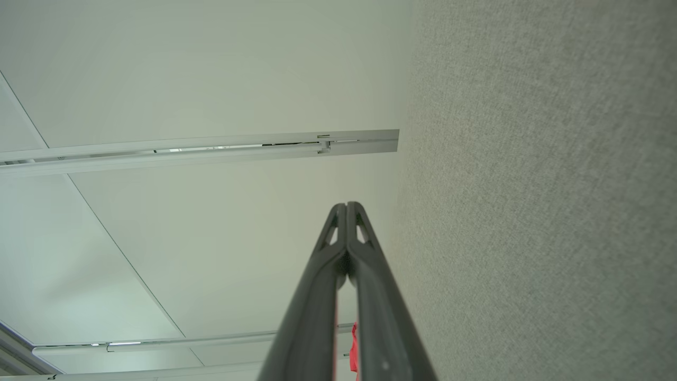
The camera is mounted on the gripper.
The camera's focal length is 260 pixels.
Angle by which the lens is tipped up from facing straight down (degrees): 85°
